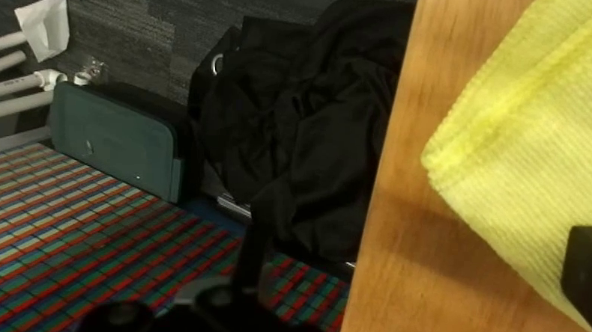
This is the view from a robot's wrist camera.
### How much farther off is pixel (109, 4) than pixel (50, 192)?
Looks like 21.7 centimetres.

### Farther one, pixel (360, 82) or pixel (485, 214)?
Pixel (360, 82) lies farther out.

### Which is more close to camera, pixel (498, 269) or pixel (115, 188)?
Pixel (498, 269) is closer to the camera.

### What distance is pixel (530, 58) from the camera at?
15.0 centimetres, roughly.

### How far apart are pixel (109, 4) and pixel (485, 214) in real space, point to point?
My estimate is 160.7 centimetres.

